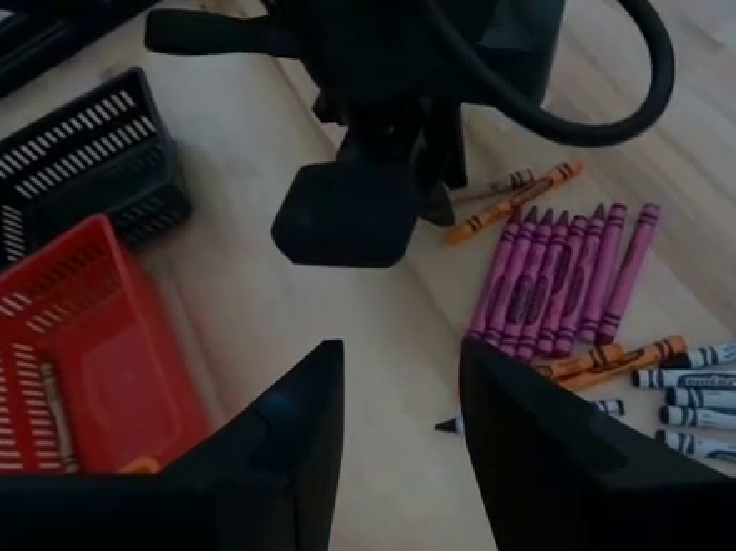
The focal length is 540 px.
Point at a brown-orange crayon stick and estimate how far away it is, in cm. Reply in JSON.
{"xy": [650, 355], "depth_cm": 26.2}
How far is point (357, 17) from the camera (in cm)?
13.9
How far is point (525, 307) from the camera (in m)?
0.288
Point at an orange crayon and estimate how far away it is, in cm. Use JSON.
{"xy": [568, 170], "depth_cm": 31.7}
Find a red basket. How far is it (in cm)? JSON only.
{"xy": [69, 312], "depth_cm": 35.7}
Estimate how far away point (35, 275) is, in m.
0.328
